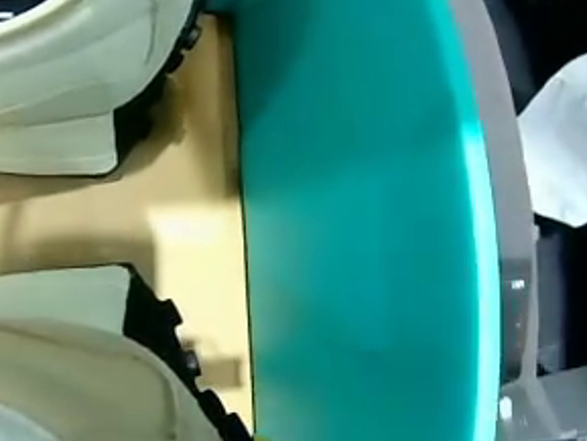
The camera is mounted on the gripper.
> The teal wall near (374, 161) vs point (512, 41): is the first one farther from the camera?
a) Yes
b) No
b
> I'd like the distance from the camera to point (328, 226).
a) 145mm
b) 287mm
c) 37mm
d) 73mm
a
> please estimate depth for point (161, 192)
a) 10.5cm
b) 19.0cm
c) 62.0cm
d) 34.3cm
b
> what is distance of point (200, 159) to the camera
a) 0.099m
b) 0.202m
b
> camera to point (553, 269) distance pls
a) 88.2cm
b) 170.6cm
b
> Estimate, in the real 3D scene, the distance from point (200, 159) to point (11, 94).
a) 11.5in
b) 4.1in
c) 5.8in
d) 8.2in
b
